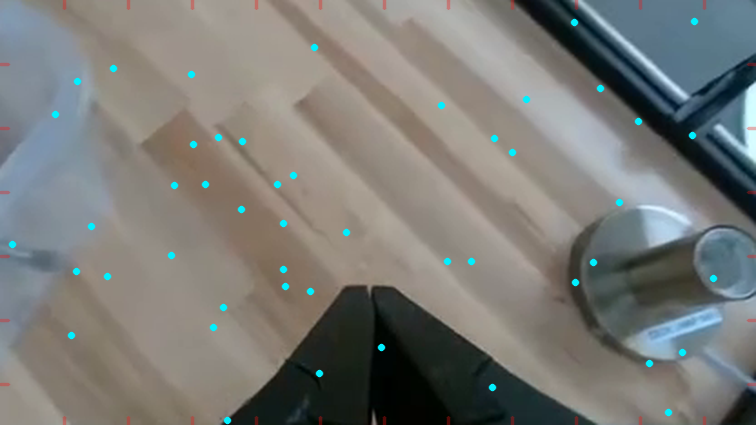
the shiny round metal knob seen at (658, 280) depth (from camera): 34 cm.
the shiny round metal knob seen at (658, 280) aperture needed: 10 cm.
